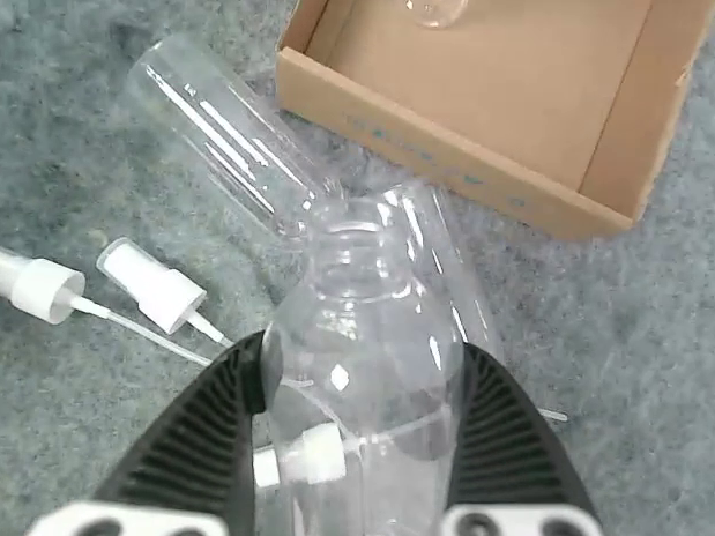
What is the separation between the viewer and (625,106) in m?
0.252

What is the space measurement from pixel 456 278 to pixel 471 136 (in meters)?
0.070

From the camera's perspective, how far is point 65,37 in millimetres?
237

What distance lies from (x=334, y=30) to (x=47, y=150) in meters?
0.140

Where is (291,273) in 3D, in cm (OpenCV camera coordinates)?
(-3.1, 0.2, 24.2)

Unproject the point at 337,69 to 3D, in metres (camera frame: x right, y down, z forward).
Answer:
(-0.009, -0.094, 0.247)

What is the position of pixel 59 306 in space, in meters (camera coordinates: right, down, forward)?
(-0.126, 0.016, 0.224)

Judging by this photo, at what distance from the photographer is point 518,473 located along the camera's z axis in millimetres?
89

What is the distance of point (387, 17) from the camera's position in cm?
25.1

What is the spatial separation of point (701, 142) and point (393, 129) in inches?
7.27

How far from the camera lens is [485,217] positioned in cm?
25.6

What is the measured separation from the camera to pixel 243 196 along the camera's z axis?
240mm

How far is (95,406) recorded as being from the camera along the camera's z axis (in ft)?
0.753

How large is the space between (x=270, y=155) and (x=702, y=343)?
23.9 centimetres

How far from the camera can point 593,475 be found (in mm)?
255

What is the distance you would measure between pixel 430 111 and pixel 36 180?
18.1cm

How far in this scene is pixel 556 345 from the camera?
0.842ft

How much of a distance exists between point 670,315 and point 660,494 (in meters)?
0.090
